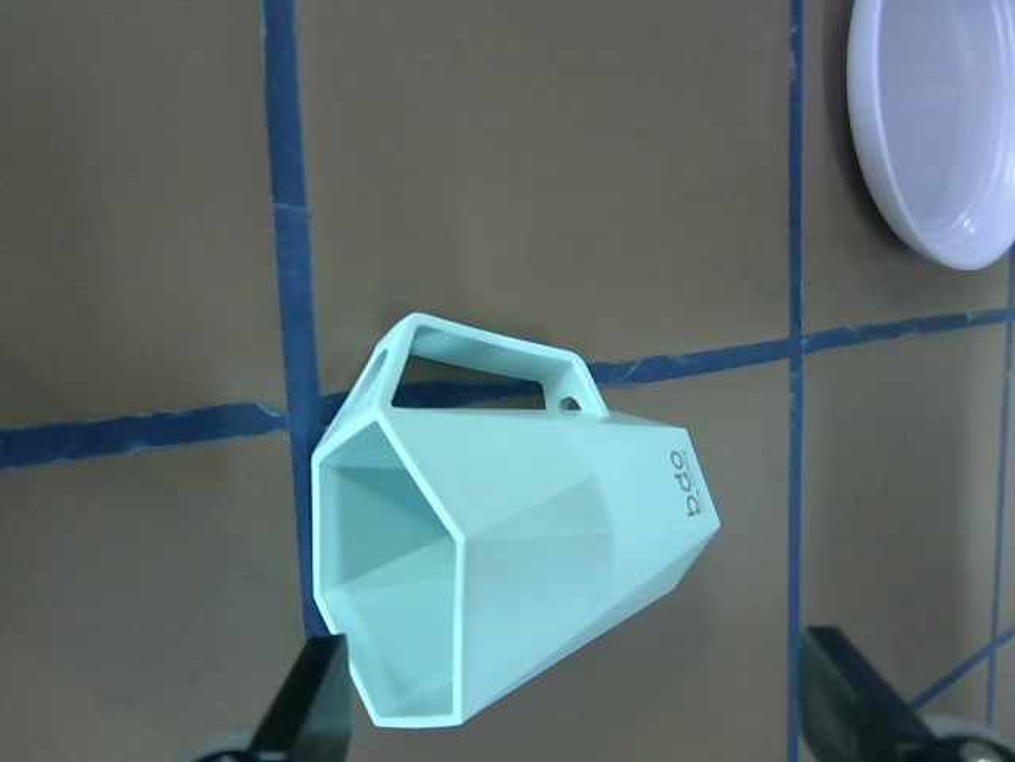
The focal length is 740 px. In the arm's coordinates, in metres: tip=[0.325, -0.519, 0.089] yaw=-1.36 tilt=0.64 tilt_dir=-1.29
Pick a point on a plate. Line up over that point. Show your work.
Plate: at (931, 62)
Spot straight below the gripper: (523, 624)
Error right in the image: about 0.330 m
Error up in the image: about 0.211 m
Image right, in the arm's axes = (cos(yaw), sin(yaw)) = (cos(-1.36), sin(-1.36)) = (0.209, -0.978)
Image up, in the arm's axes = (-sin(yaw), cos(yaw)) = (0.978, 0.209)
Move = error right * image right + error up * image up = 0.330 * (0.209, -0.978) + 0.211 * (0.978, 0.209) = (0.275, -0.279) m
Goal = tip + move = (0.325, -0.519) + (0.275, -0.279) = (0.600, -0.798) m
Distance to move = sqrt(0.275^2 + (-0.279)^2) = 0.392 m
Lined up before moving (within 0.02 m)? 0.392 >= 0.02, so no
